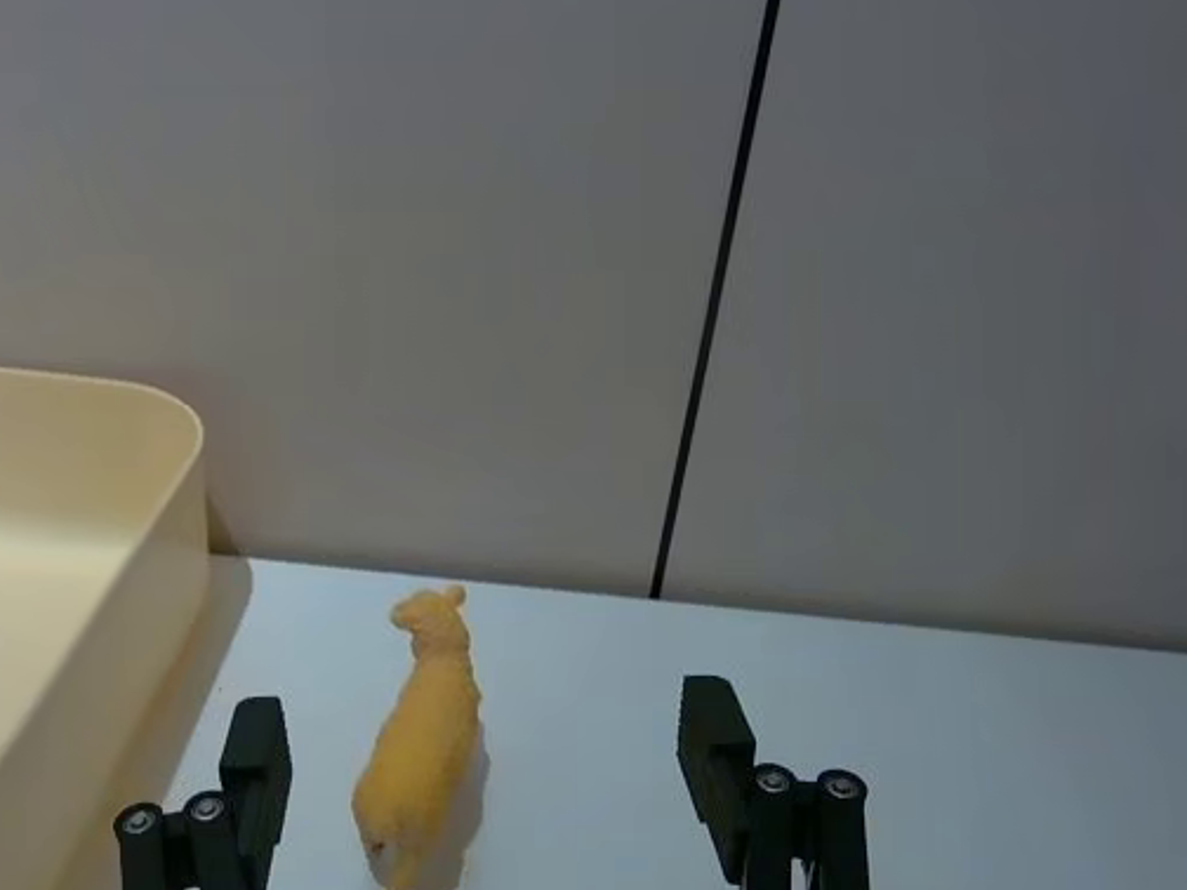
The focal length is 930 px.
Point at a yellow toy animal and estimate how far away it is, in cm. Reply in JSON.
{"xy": [425, 747], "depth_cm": 26.4}
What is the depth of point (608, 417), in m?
0.359
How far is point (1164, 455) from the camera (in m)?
0.335
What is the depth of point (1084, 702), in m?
0.362
